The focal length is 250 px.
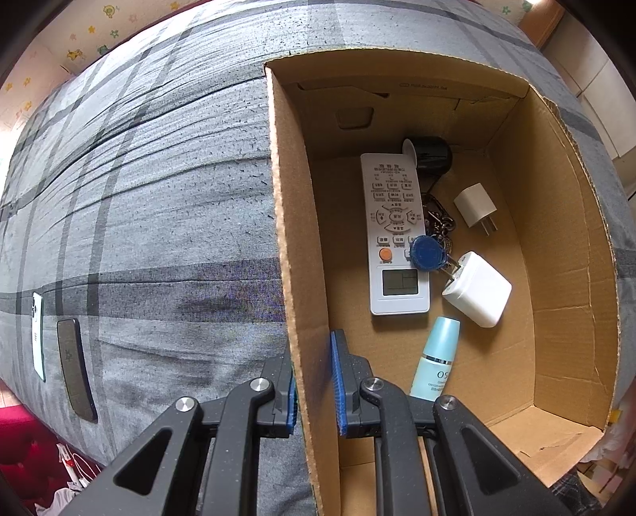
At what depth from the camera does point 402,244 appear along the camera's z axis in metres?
0.173

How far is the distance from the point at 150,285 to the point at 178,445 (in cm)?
21.1

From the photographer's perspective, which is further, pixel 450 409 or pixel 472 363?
pixel 472 363

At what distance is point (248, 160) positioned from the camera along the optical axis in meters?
0.220

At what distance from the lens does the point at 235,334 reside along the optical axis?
19.4 centimetres

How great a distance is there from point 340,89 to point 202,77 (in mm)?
287

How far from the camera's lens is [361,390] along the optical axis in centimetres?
7.8

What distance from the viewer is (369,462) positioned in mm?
164

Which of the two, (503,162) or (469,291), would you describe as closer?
(469,291)

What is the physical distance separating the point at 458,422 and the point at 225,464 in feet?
0.221

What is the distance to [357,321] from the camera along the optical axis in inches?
7.27

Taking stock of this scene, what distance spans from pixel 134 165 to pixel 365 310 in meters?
0.338

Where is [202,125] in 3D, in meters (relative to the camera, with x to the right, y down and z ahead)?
(-0.135, -0.181, 0.237)

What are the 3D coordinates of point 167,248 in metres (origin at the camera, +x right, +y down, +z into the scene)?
(-0.146, -0.025, 0.214)

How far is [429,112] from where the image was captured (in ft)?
0.508

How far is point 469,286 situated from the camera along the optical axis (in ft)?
0.506

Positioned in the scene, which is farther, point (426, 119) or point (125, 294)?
point (125, 294)

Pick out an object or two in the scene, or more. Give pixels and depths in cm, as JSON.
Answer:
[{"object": "open cardboard box", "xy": [302, 222], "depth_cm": 10.9}, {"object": "small white plug", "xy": [475, 206], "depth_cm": 16.8}, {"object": "teal bottle", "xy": [437, 357], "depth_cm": 15.2}, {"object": "big white charger", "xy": [477, 290], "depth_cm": 15.3}, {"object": "white remote", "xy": [396, 234], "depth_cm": 17.5}]
